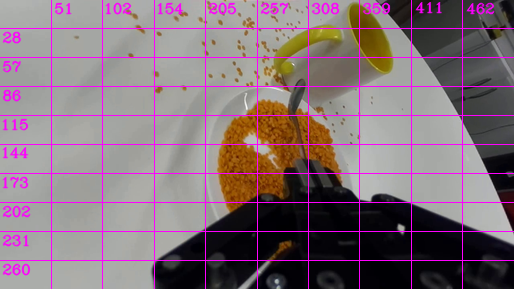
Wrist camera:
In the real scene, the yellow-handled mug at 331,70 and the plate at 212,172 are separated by 165 millimetres, point to point.
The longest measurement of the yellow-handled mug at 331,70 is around 124 millimetres.
